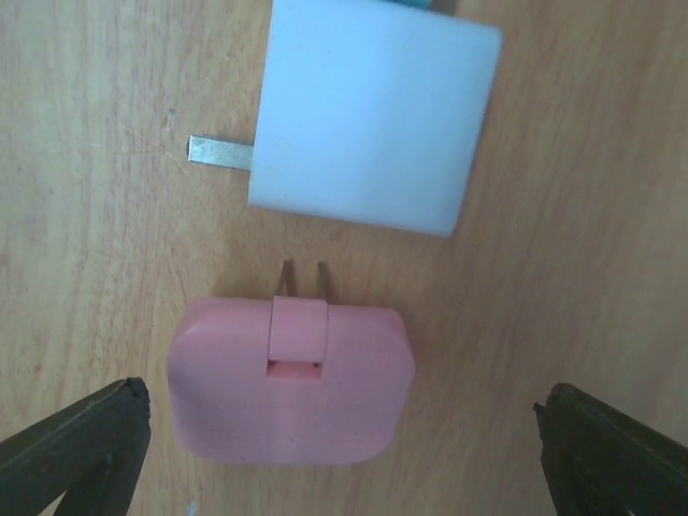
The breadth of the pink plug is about 6.4cm.
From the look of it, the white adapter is 9.3cm from the camera.
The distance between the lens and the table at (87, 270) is 12.4cm.
